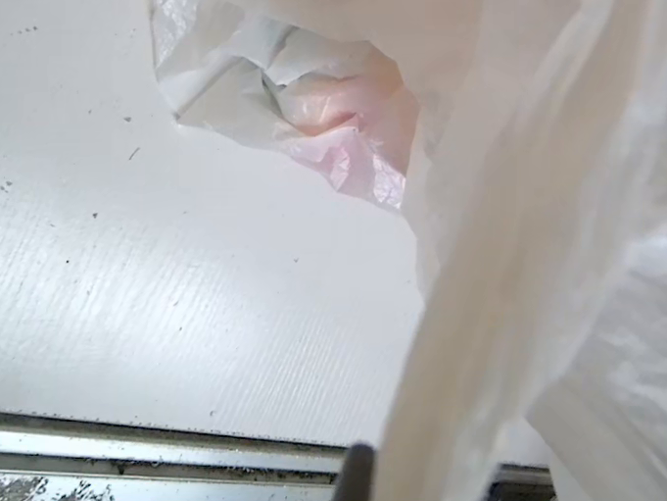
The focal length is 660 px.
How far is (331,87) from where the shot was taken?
12.34 inches

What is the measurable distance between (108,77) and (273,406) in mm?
209

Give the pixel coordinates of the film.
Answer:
(573, 38)

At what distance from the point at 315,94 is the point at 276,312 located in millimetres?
130

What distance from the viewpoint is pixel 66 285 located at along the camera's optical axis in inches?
12.70

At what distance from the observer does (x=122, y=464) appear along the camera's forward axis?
14.85 inches

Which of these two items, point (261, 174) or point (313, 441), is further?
point (313, 441)

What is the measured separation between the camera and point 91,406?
353 mm

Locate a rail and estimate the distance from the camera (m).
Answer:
[64, 445], 0.351 m

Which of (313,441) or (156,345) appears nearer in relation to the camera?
(156,345)

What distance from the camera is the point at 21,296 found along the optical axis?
1.031 feet

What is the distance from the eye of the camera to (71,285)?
0.324 meters

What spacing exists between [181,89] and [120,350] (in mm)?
125

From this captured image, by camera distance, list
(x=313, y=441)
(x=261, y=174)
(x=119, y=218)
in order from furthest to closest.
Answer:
1. (x=313, y=441)
2. (x=261, y=174)
3. (x=119, y=218)

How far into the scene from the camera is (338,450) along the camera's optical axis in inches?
18.17

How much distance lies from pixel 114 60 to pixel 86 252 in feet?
0.279

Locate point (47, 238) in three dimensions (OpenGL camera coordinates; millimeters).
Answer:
(-126, 8, -310)

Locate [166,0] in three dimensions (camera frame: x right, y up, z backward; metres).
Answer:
(-0.075, 0.107, -0.292)

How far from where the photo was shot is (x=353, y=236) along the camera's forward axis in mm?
403
